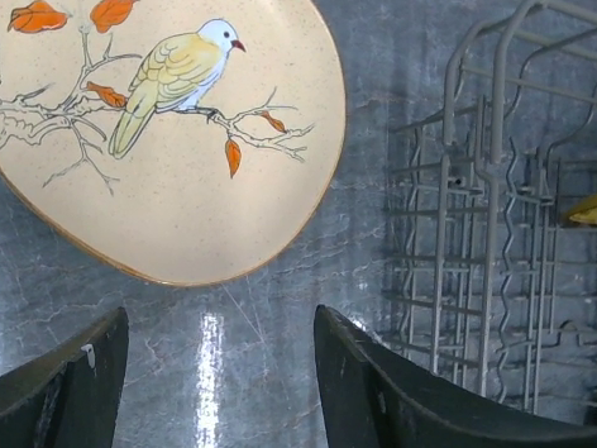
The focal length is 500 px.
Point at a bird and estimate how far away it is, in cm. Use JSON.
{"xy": [186, 62], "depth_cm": 27.9}
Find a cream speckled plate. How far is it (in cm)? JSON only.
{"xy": [158, 91], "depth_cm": 27.3}
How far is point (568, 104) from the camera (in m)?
0.431
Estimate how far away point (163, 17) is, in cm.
27.2
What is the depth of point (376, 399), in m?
0.089
